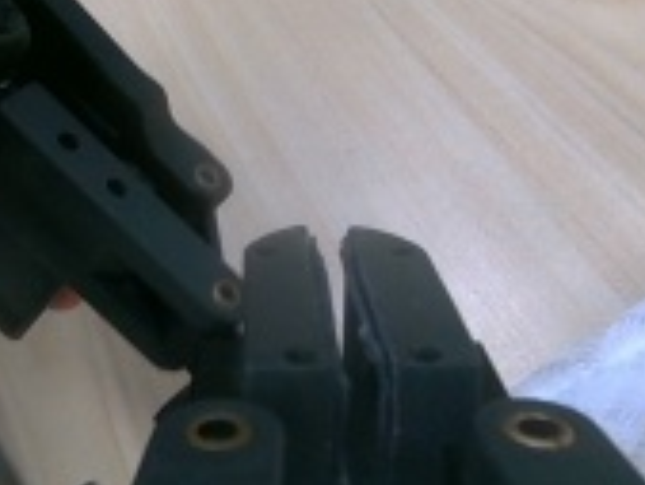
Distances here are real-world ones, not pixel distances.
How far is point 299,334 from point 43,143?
0.063 meters

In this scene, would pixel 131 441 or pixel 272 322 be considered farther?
pixel 131 441

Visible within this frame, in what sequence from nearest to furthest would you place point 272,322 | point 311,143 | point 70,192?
point 272,322, point 70,192, point 311,143

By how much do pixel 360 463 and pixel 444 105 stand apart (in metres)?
0.141

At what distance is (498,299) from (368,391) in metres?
0.103

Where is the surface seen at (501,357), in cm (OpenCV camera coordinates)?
(3.7, 2.4, 17.5)

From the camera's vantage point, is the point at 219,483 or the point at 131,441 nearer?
the point at 219,483

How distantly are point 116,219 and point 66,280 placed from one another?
2.2 centimetres

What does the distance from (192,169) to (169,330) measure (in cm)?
2.8

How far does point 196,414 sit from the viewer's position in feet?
0.229

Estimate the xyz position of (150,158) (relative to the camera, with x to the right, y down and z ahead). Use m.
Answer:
(-0.030, -0.014, 0.141)

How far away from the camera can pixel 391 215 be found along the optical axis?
19.9cm

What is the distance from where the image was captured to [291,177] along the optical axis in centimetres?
21.1

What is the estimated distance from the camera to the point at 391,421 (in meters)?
0.078

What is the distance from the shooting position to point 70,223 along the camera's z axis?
0.435 feet

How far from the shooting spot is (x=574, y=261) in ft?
0.601

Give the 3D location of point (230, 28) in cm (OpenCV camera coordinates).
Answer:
(-2.7, -6.3, 24.4)

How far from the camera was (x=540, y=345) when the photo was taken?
0.175 m

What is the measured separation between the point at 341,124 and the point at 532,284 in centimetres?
6.6

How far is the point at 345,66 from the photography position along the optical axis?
22.6 centimetres

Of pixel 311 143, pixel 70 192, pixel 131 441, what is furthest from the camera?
pixel 311 143

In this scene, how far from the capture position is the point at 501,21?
0.732ft

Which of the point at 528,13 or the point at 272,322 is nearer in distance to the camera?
the point at 272,322
